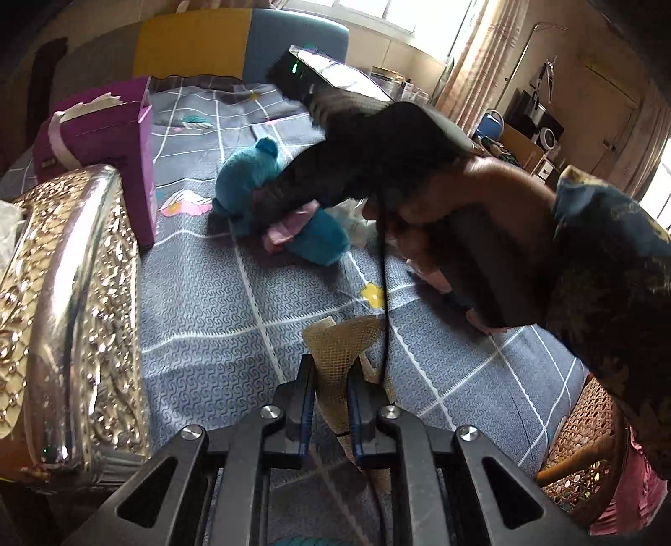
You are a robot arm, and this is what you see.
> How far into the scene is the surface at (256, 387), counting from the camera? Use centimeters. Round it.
About 15 centimeters.
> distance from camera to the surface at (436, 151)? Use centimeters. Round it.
The camera is 9 centimeters from the surface at (436, 151).
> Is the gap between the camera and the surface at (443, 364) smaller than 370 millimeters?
yep
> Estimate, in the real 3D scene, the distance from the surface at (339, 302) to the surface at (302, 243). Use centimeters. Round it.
Just about 6 centimeters.
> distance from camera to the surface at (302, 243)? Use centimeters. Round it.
22 centimeters.
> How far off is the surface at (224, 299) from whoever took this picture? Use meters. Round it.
0.18 meters from the camera.
